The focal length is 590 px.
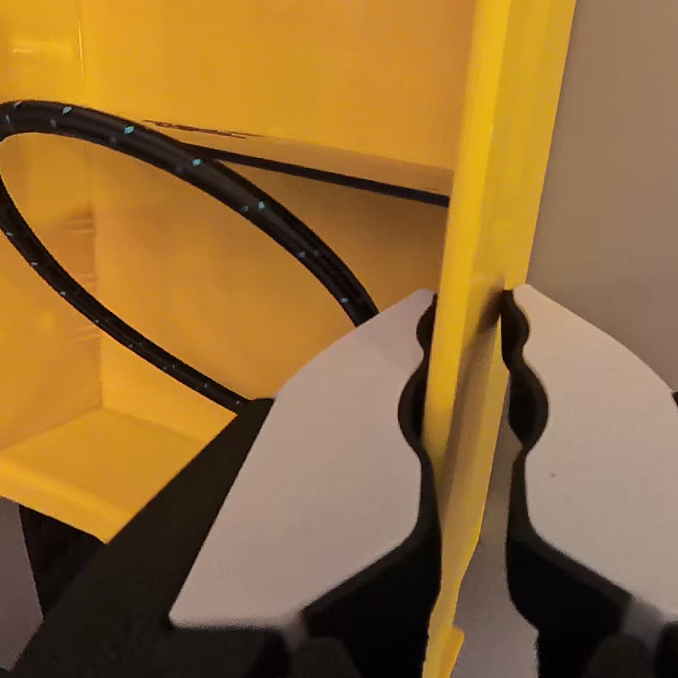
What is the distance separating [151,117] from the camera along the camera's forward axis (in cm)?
23.4

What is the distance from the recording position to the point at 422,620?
3.08 inches

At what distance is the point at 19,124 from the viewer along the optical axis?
0.521 feet

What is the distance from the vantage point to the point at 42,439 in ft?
0.889

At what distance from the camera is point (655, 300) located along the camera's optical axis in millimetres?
161

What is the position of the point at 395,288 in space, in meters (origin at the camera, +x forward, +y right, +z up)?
(0.198, 0.022, 0.017)

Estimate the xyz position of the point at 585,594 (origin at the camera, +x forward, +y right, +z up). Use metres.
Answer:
(0.062, 0.029, -0.029)

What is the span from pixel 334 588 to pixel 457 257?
0.183 ft

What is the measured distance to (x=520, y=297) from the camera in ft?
0.379

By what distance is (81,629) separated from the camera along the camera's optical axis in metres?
0.071

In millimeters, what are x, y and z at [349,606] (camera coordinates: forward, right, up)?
(68, 2, -30)

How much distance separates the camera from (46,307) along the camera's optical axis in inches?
10.36

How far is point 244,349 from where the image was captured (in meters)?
0.240
